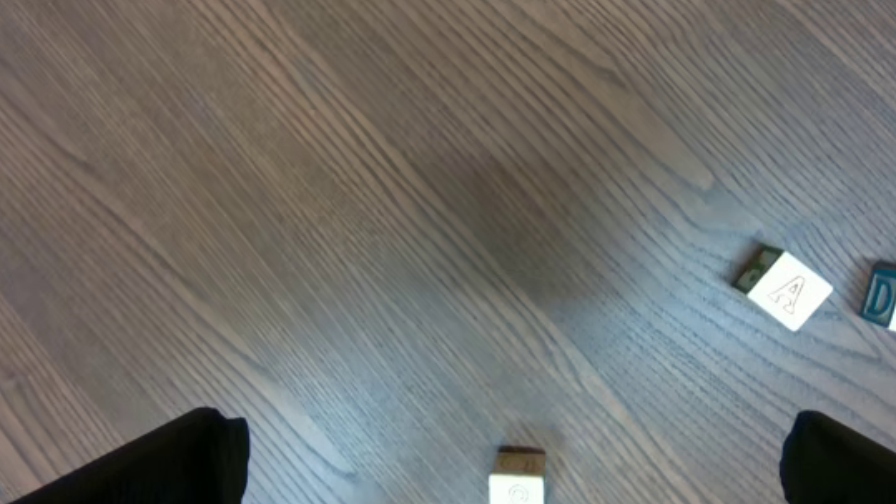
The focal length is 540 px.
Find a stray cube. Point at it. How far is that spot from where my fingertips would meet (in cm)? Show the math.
Where the fingertips would meet: at (488, 441), depth ~ 9.5 cm
Stray cube: at (516, 479), depth ~ 30.1 cm
Ahead = object depth - fingertip depth = 30.1 - 9.5 = 20.6 cm
Right of the fingertips ~ 1.3 cm
Down from the fingertips ~ 9.4 cm
Distance = sqrt(ahead**2 + right**2 + down**2) = sqrt(20.6**2 + 1.3**2 + 9.4**2) = 22.7 cm
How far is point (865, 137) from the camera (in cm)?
28.3
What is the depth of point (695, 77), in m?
0.29
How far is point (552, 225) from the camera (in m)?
0.31
